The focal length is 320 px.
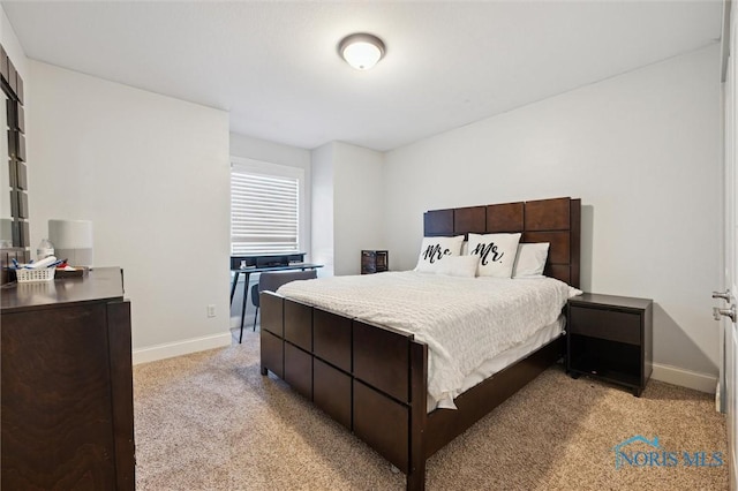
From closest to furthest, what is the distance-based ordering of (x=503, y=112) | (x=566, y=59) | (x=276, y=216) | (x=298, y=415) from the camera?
(x=298, y=415) → (x=566, y=59) → (x=503, y=112) → (x=276, y=216)

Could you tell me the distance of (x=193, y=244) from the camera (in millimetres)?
3223

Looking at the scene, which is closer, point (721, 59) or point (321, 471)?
point (321, 471)

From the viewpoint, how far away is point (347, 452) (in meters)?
1.67

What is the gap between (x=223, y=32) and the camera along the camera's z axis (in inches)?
83.7

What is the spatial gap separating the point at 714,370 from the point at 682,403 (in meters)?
0.44

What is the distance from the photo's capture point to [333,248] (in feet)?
14.5

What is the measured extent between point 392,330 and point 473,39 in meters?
2.05

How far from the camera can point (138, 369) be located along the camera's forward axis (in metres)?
2.75

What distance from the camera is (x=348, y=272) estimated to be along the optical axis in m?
4.62

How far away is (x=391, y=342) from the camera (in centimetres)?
149

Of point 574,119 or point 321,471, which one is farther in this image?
point 574,119

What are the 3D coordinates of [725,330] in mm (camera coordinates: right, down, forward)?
(2029, 482, 1808)

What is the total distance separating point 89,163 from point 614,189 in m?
4.45

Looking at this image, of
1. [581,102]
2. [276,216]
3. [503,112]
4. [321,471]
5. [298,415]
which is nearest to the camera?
[321,471]

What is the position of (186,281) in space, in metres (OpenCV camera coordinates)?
(-1.83, 0.36, 3.18)

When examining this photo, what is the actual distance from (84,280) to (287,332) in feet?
3.91

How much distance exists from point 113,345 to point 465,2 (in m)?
2.36

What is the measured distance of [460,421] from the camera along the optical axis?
1634 millimetres

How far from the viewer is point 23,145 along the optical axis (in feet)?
7.43

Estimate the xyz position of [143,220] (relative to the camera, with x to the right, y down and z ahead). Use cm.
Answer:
(-209, -23, 294)

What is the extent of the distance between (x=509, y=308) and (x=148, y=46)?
3.08 metres

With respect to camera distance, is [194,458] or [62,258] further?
[62,258]
